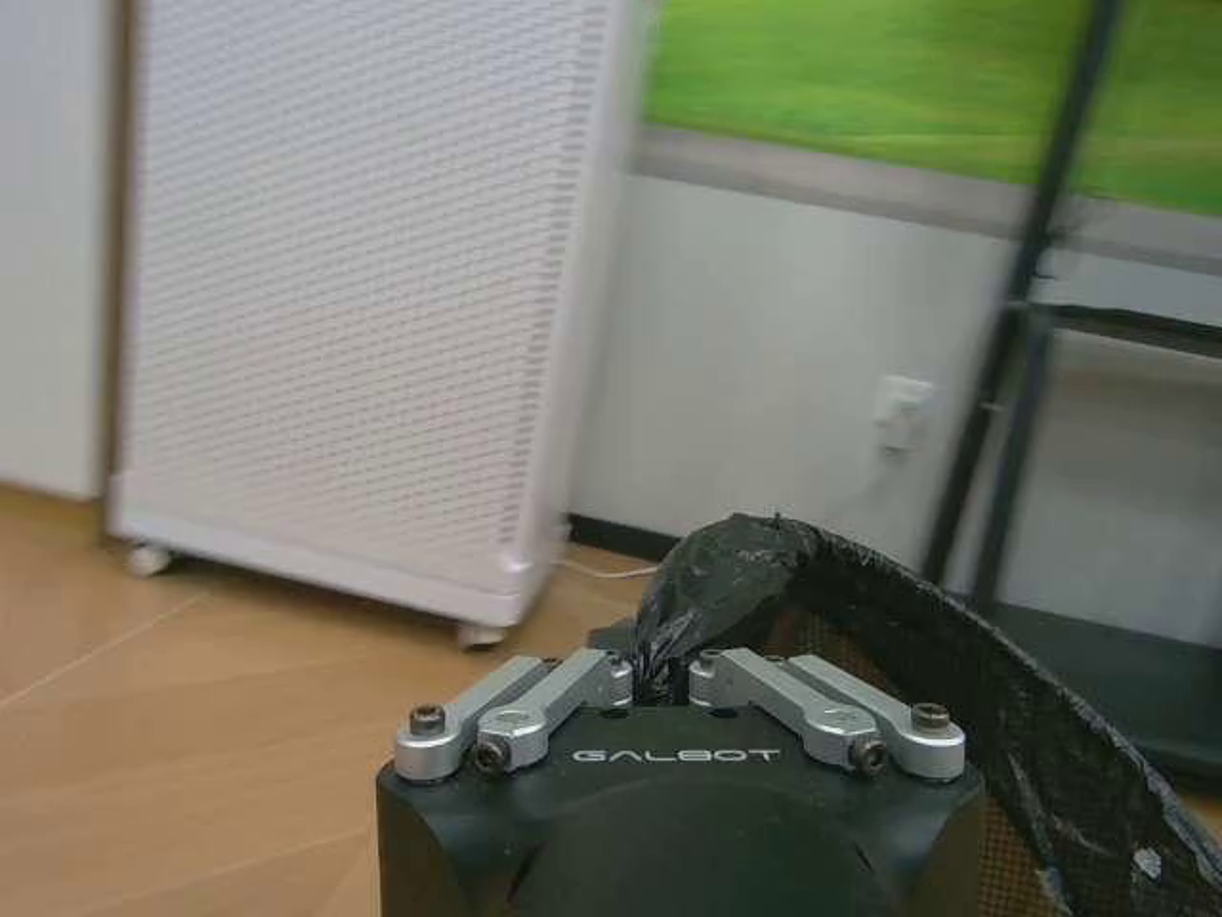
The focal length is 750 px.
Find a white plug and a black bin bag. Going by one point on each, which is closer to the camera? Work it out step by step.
White plug: pixel (905, 400), depth ≈ 131.7 cm
Black bin bag: pixel (1054, 746), depth ≈ 25.7 cm
Depths: 25.7 < 131.7
Answer: black bin bag
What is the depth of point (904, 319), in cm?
130.2
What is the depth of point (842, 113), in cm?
124.8
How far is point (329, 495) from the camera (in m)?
0.944
